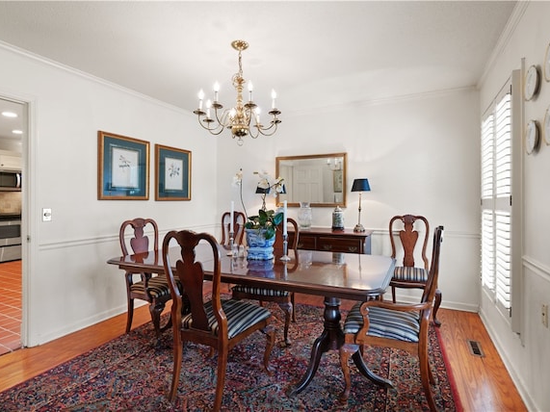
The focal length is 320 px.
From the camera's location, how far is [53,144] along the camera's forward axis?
9.46 ft

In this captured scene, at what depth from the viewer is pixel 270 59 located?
2736mm

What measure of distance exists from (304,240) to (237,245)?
1189 millimetres

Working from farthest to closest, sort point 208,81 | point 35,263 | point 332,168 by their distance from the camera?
point 332,168 > point 208,81 > point 35,263

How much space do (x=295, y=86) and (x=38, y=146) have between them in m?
2.45

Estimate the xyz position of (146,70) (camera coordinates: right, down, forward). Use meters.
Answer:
(-1.22, -1.29, 3.05)

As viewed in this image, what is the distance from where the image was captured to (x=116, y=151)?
345cm

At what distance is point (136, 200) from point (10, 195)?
4.78 m

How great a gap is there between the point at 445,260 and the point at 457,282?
27 cm

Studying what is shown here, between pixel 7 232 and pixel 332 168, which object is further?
pixel 7 232

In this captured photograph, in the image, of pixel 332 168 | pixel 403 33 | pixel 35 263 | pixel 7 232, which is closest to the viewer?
pixel 403 33

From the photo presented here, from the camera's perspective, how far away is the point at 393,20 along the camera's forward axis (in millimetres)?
2138

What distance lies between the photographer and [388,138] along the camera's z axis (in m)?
3.87

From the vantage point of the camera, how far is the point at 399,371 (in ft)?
7.32

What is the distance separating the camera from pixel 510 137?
6.92 feet

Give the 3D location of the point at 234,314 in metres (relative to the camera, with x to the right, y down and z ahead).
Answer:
(-0.26, 0.69, 2.02)

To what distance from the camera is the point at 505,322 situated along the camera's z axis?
2358mm

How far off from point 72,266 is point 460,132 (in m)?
4.26

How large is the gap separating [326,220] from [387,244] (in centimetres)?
84

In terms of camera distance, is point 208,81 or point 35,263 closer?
point 35,263

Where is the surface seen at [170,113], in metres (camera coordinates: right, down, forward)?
(-1.37, -1.21, 4.17)

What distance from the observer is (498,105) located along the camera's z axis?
8.07 ft
